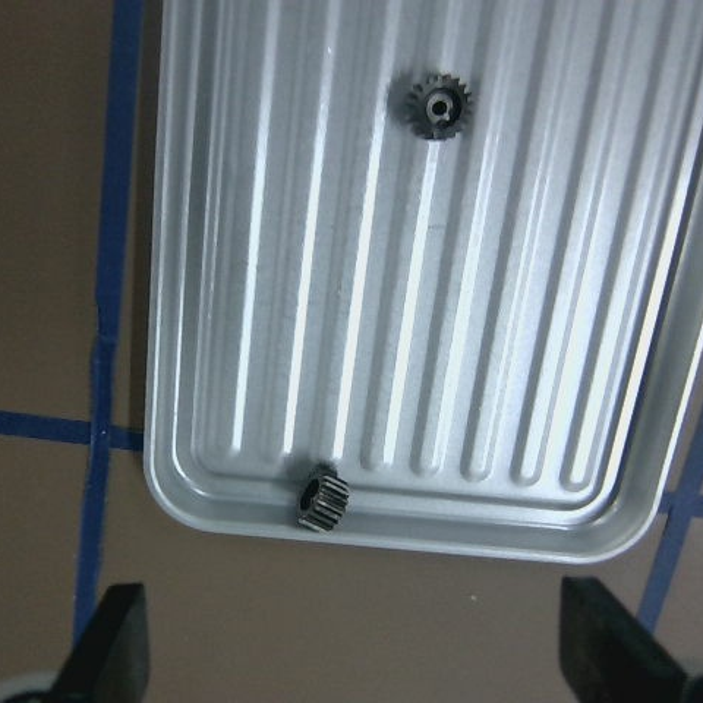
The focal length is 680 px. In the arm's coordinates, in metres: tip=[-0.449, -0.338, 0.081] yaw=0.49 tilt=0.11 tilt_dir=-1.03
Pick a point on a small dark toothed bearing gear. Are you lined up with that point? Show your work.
Small dark toothed bearing gear: pixel (437, 101)
Where the gripper would land: (328, 439)
Offset right in the image ≈ 0.037 m
Offset up in the image ≈ 0.122 m
Image right, in the arm's axes = (cos(yaw), sin(yaw)) = (cos(0.49), sin(0.49)) = (0.882, 0.471)
Image up, in the arm's axes = (-sin(yaw), cos(yaw)) = (-0.471, 0.882)
Move = offset right · image right + offset up · image up = 0.037 · (0.882, 0.471) + 0.122 · (-0.471, 0.882) = (-0.025, 0.125) m
New position = tip + move = (-0.449, -0.338) + (-0.025, 0.125) = (-0.474, -0.213) m
Length of the move = √((-0.025)² + 0.125²) = 0.127 m
Lined up (within 0.02 m)? 0.127 ≥ 0.02, so no
